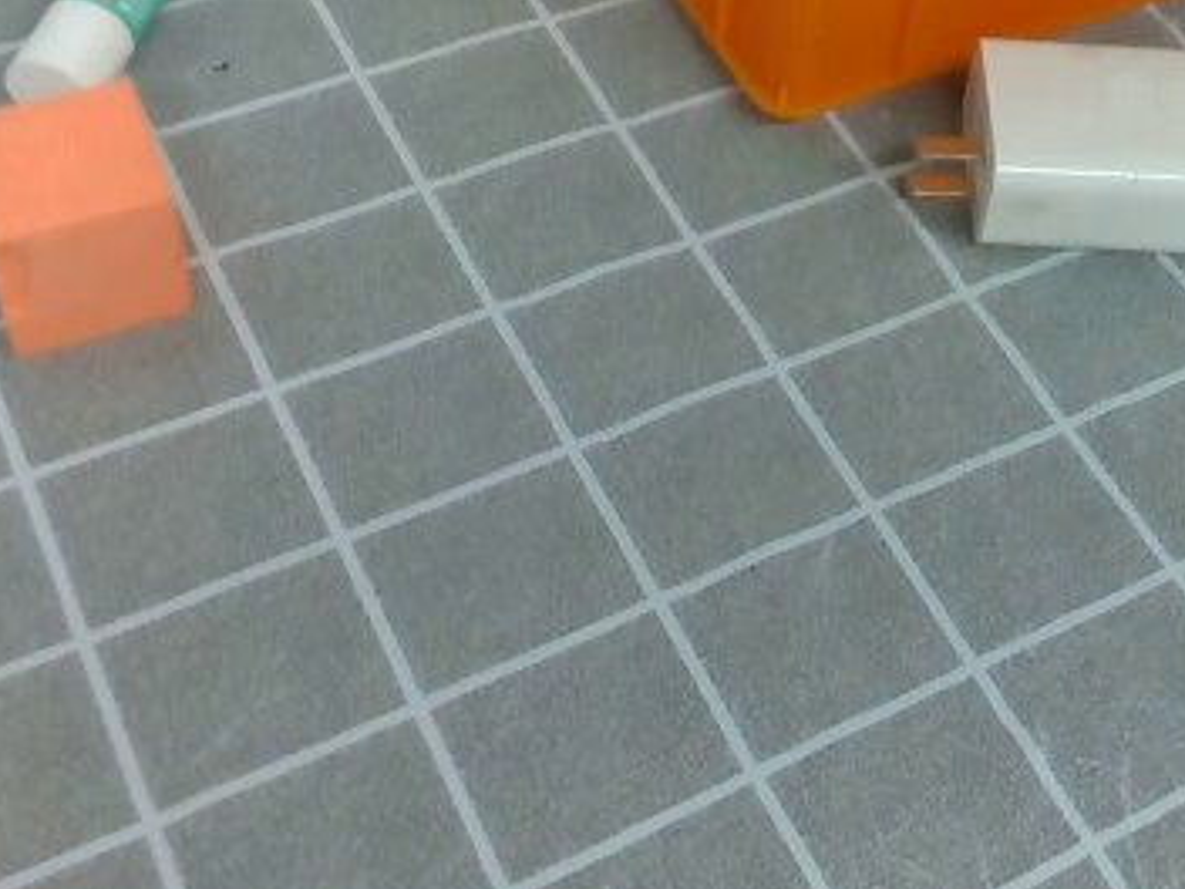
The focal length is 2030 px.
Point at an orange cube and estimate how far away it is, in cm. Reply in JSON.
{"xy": [75, 207], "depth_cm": 40.9}
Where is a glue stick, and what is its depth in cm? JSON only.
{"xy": [82, 45], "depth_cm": 46.6}
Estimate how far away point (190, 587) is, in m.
0.395
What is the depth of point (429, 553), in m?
0.405
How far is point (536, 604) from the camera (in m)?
0.401
